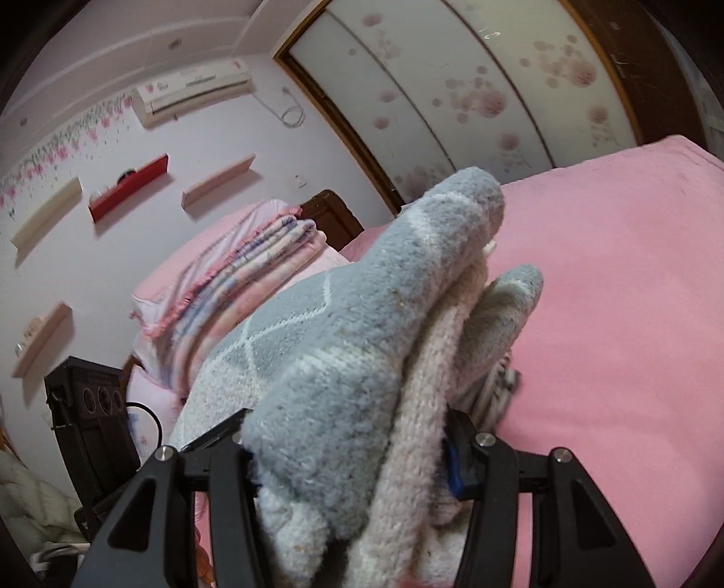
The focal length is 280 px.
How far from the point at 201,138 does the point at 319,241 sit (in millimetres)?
1229

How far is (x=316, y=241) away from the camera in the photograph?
871mm

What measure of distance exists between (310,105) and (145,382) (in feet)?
7.417

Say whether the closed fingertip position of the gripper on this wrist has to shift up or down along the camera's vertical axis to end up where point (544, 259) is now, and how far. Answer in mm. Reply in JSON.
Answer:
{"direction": "up", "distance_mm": 158}

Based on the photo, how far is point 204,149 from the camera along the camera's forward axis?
1242 mm

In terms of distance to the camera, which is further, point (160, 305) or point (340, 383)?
point (160, 305)

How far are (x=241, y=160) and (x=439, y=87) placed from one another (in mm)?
1359

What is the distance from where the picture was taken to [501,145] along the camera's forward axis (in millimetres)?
1436

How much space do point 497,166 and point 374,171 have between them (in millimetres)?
1018

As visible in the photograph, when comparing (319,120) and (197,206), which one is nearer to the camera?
(197,206)

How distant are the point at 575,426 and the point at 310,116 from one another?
7.874 feet

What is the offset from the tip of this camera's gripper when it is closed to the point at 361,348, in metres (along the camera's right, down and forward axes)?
(-0.002, -0.026, -0.050)

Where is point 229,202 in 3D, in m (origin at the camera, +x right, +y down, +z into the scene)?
(-0.761, -0.620, 1.352)

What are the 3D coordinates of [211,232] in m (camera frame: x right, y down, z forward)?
(-0.472, -0.246, 0.741)

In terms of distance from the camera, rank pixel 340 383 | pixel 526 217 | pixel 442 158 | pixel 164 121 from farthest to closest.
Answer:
1. pixel 442 158
2. pixel 164 121
3. pixel 526 217
4. pixel 340 383

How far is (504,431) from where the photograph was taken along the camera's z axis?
31.6 centimetres

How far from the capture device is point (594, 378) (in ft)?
0.882

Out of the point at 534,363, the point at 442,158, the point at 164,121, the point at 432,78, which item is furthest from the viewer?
the point at 442,158

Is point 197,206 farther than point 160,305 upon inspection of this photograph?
Yes

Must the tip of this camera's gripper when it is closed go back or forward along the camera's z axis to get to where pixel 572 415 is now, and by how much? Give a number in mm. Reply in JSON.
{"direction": "forward", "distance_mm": 131}

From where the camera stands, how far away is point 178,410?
49.4 centimetres

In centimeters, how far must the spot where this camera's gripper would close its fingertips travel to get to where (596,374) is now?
35.2

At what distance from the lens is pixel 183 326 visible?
59.5 cm

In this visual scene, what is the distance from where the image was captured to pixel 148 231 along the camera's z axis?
1.040m

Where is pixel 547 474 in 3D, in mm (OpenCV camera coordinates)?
(59, 52, 62)

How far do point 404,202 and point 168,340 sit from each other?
2.114 metres

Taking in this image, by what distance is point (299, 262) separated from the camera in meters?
0.825
